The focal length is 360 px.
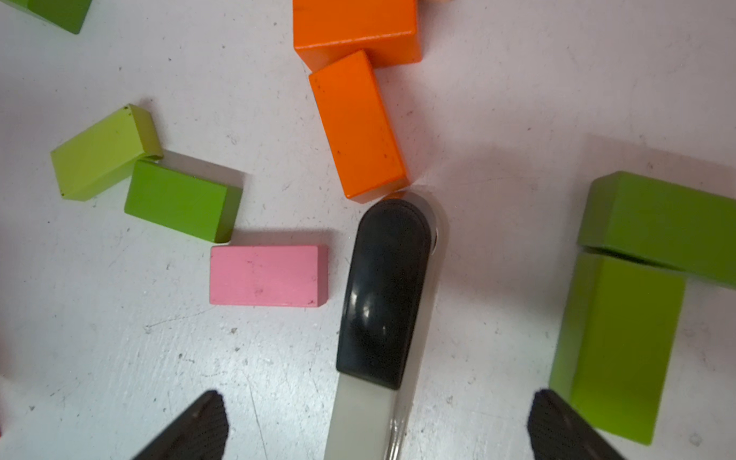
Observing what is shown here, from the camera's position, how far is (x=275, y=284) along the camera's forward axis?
186mm

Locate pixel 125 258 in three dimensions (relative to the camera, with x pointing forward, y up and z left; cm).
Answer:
(22.2, -1.5, 14.4)

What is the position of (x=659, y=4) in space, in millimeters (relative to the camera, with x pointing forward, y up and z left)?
(160, 101, -141)

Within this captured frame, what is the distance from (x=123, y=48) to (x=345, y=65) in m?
0.159

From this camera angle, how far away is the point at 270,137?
20.3 cm

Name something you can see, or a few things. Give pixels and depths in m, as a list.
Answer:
- stapler [385,286]: 0.131 m

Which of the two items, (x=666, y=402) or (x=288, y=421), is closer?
(x=666, y=402)

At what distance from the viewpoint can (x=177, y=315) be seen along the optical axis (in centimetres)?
21.4

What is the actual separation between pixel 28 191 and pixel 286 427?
21.6 cm

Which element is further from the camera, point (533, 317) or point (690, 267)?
point (533, 317)

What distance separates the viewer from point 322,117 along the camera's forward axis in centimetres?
16.7

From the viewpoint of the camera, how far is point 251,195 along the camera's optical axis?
20.5 cm

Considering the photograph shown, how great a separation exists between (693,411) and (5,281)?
0.385m

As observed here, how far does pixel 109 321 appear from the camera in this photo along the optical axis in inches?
8.81

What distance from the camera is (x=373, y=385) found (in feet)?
0.457

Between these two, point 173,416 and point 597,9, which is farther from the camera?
point 173,416

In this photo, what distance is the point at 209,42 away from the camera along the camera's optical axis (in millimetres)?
213

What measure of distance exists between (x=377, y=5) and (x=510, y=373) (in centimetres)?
17.3
